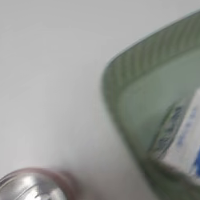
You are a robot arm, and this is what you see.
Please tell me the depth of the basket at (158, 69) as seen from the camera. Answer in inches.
17.0 in
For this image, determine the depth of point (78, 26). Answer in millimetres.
450 mm
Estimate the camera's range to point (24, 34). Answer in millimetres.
446 mm
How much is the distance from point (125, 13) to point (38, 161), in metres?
0.193 m
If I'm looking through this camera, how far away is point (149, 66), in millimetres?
427 mm
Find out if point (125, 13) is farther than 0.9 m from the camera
No
